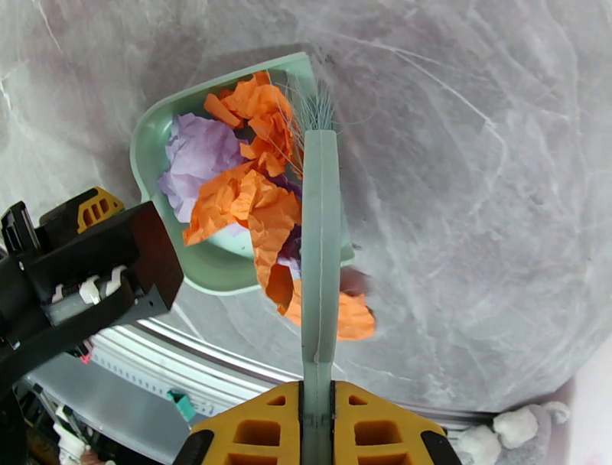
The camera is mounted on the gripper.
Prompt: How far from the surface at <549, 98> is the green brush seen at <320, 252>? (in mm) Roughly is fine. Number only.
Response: 215

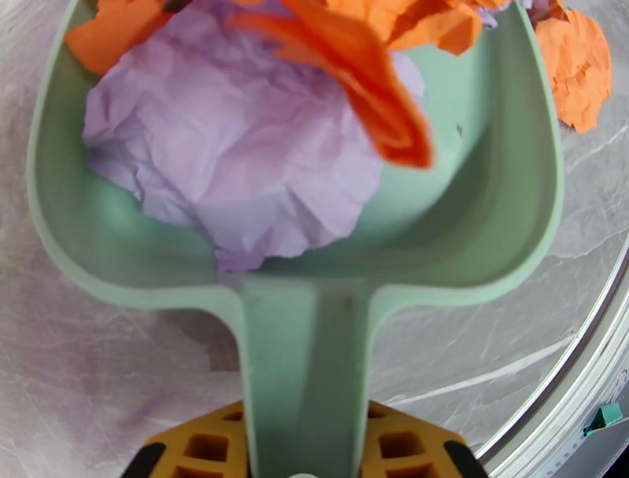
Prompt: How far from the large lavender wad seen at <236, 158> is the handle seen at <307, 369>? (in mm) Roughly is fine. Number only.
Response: 48

